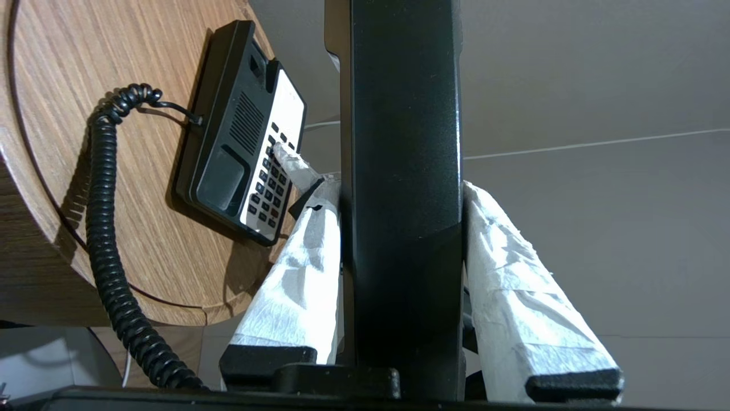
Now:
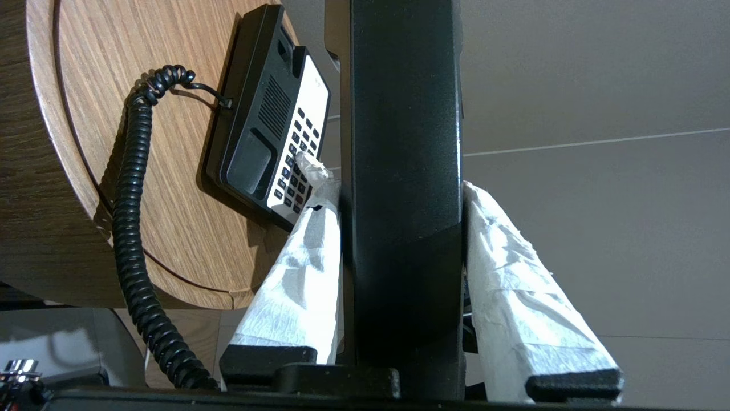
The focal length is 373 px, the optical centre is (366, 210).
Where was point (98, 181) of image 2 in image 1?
[59, 203]
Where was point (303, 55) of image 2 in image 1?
[277, 69]
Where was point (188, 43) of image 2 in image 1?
[156, 59]
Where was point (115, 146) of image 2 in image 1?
[78, 166]
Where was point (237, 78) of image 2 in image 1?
[208, 93]
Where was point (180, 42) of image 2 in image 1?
[147, 58]
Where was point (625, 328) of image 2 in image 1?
[605, 330]
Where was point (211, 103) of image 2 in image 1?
[181, 120]
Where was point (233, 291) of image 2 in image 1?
[207, 307]
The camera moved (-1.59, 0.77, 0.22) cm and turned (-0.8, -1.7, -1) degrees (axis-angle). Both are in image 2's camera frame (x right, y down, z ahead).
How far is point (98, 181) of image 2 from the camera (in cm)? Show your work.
Same point in image 1: (59, 203)
Lens distortion: small
Corrected for the turn = (59, 203) rotated by (0.8, 1.7, 1) degrees = (77, 193)
Parallax in x = 77 - 98 = -21 px
Pixels from centre = 77 - 366 = -289 px
Depth = (focal length * move right - pixels from centre * move ahead) / parallax = (373 * (-1.59) - (-289) * 0.22) / (-21) = (-593.07 - (-63.58)) / (-21) = -529.49 / (-21) = 25.2 cm
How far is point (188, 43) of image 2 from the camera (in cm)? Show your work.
Same point in image 1: (156, 59)
Lens distortion: small
Corrected for the turn = (156, 59) rotated by (0.8, 1.7, 1) degrees = (172, 52)
Parallax in x = 172 - 188 = -16 px
Pixels from centre = 172 - 366 = -194 px
Depth = (focal length * move right - pixels from centre * move ahead) / parallax = (373 * (-1.59) - (-194) * 0.22) / (-16) = (-593.07 - (-42.68)) / (-16) = -550.39 / (-16) = 34.4 cm
